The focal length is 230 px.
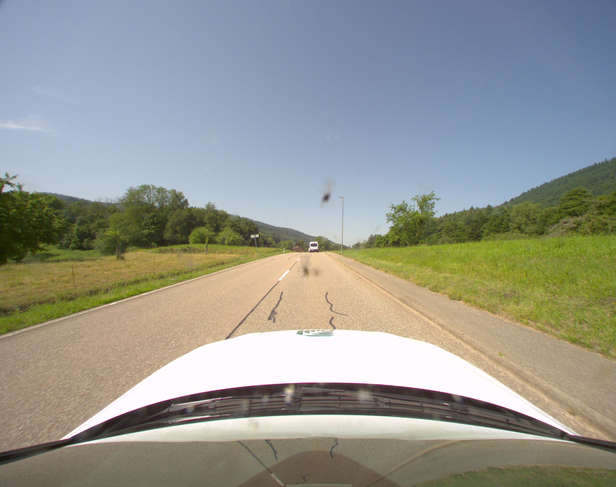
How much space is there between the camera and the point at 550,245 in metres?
7.35

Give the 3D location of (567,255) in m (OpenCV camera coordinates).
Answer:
(6.67, 0.34, 6.02)

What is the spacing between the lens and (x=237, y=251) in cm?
3093

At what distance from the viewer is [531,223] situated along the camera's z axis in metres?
60.8

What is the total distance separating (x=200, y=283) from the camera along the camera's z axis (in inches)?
357

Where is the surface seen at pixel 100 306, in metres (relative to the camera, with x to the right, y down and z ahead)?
(-5.24, 1.58, 5.71)

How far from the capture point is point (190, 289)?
7767 mm

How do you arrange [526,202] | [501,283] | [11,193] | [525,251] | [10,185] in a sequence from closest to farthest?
[501,283] < [525,251] < [10,185] < [11,193] < [526,202]

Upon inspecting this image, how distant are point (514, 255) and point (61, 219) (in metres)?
29.7

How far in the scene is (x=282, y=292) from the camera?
23.9 feet

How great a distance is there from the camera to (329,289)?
7.82 metres

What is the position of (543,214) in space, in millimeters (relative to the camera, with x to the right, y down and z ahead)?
(57975, -6854, 57897)

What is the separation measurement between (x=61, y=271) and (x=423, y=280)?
53.0 feet

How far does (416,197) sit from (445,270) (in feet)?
68.3

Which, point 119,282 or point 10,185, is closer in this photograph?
point 119,282

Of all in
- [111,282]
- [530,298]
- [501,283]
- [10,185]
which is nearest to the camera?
[530,298]

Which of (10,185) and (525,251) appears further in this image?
(10,185)

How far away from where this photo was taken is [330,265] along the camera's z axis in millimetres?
16802

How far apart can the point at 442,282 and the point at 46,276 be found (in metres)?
14.7

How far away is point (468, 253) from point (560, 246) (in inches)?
117

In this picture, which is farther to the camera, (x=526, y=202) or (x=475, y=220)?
(x=475, y=220)

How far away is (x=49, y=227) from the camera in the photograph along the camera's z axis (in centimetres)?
1922

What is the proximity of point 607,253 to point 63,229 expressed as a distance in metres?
32.7
